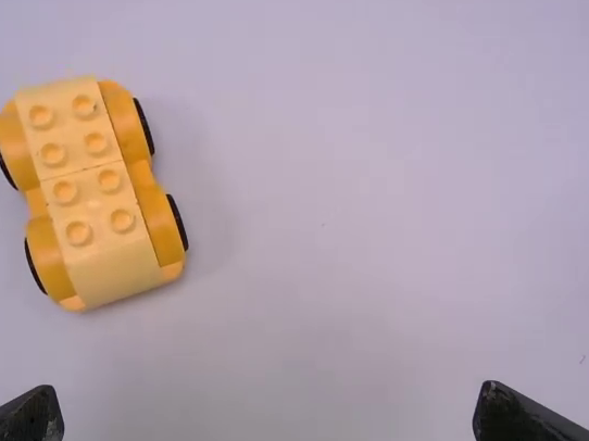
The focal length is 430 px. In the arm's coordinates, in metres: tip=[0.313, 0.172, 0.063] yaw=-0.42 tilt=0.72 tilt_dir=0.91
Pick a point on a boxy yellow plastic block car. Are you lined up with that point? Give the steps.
Boxy yellow plastic block car: at (107, 240)
Where the gripper would land if lowered vertically: (224, 382)
Error right in the picture ~ -0.048 m
Error up in the picture ~ 0.053 m
Picture right, in the arm's axes = (cos(yaw), sin(yaw)) = (cos(-0.42), sin(-0.42)) = (0.913, -0.408)
Picture up, in the arm's axes = (-sin(yaw), cos(yaw)) = (0.408, 0.913)
Move = error right * picture right + error up * picture up = -0.048 * (0.913, -0.408) + 0.053 * (0.408, 0.913) = (-0.022, 0.068) m
Target = tip + move = (0.313, 0.172) + (-0.022, 0.068) = (0.291, 0.240) m
Distance to move = sqrt((-0.022)**2 + 0.068**2) = 0.071 m
Lined up (within 0.02 m)? 0.071 >= 0.02, so no
